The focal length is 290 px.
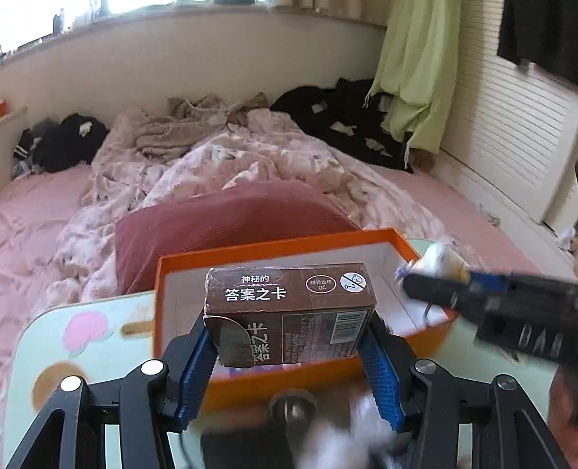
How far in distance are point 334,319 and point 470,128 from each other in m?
0.994

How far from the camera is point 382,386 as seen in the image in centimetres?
7.7

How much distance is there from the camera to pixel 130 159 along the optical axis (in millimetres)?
832

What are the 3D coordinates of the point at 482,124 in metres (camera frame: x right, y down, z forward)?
(0.634, -0.361, 0.735)

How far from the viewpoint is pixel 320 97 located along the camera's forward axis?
1.191 m

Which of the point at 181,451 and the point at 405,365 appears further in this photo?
the point at 181,451

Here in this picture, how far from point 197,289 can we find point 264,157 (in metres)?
0.456

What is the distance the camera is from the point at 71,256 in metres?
0.490

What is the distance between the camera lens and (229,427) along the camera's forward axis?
0.538 ft

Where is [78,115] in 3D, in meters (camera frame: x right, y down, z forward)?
(-0.904, -0.523, 0.918)

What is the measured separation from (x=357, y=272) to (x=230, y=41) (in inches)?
48.47

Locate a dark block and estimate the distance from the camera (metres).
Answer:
[241, 449], 0.150 metres

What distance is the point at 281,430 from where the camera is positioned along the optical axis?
0.545ft

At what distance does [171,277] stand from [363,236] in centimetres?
18.9

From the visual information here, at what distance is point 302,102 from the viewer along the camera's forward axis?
1.180 m

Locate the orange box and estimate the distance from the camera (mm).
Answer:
(312, 386), 188 mm

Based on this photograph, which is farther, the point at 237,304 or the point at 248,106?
the point at 248,106

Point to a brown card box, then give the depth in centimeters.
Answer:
[288,312], 9.1 centimeters

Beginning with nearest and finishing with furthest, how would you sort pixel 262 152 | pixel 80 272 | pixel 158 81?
1. pixel 80 272
2. pixel 262 152
3. pixel 158 81

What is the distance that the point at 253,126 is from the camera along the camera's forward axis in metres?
1.031
